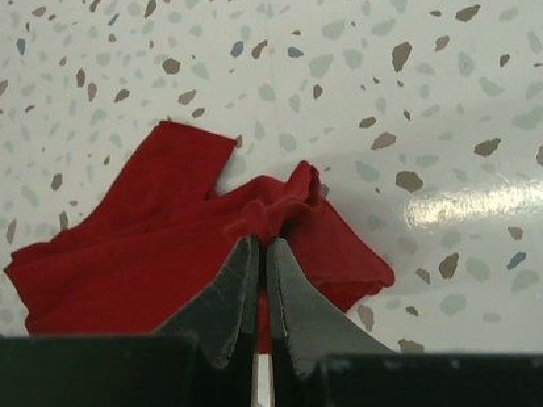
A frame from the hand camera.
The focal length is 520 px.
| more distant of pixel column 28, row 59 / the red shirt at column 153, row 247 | pixel column 28, row 59 |
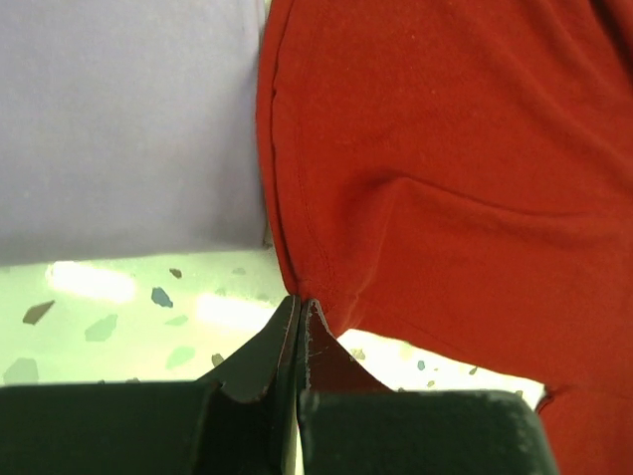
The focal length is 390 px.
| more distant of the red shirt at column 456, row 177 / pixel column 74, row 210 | red shirt at column 456, row 177 |
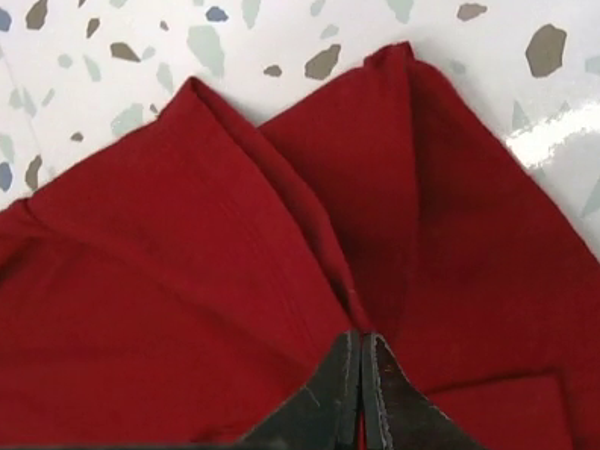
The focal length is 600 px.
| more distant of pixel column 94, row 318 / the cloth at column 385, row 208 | pixel column 94, row 318 |
